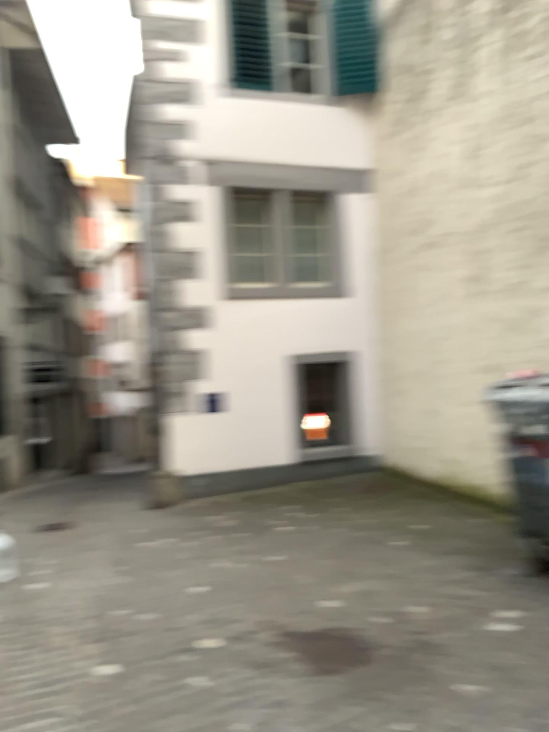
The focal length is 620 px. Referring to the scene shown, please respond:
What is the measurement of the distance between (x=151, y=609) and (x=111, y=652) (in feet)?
1.99

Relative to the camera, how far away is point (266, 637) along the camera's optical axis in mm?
3541

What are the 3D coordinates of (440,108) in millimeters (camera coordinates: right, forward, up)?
(516, 1937, 799)

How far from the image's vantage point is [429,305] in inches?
76.1

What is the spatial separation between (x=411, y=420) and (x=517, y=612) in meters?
1.99

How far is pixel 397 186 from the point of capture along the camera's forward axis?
259 centimetres

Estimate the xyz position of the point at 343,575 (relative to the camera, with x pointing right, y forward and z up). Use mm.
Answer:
(486, 4453, -1518)

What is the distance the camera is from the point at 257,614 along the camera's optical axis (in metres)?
3.88

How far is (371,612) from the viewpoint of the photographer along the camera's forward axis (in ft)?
12.3

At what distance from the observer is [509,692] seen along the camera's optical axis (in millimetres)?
2703

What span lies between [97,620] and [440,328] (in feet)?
11.0

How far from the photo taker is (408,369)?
2.21m

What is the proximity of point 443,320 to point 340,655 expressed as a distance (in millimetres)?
2181

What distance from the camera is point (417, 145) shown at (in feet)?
7.19

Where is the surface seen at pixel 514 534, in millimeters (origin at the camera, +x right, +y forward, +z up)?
(1771, 4582, -1266)

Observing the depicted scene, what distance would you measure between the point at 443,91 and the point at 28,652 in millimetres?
3785

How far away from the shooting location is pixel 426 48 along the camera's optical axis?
7.68 ft
